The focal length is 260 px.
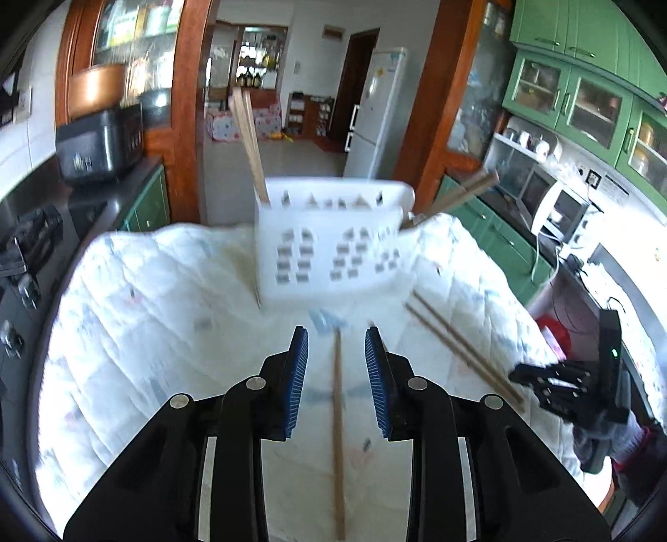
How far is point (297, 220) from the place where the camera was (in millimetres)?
231

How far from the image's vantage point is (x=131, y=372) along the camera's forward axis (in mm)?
196

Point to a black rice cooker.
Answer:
(99, 146)

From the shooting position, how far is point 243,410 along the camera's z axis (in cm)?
6.2

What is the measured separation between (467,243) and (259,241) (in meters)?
0.457

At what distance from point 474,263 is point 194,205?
40.73 inches

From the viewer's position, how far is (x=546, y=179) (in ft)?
2.402

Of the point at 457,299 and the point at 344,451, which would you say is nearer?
the point at 344,451

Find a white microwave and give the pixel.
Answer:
(559,208)

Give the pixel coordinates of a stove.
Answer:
(21, 249)

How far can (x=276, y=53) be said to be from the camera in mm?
3206

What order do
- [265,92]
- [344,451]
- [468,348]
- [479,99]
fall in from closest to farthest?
[344,451] → [468,348] → [479,99] → [265,92]

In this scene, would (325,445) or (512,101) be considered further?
(512,101)

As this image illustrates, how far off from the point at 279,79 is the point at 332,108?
107.6cm

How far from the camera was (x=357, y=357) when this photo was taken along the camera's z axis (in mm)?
282

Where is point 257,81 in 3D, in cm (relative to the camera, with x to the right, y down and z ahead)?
(-139.3, -332.5, 350.6)

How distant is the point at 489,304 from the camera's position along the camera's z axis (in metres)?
0.395

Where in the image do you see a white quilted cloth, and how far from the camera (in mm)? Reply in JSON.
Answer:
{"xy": [146, 313], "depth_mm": 255}

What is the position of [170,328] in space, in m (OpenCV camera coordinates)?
(-0.195, 0.070, 0.252)

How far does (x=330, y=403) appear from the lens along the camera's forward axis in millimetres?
234

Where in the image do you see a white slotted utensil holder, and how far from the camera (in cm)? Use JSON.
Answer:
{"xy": [333, 237], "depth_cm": 25.7}

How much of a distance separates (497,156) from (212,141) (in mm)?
3682
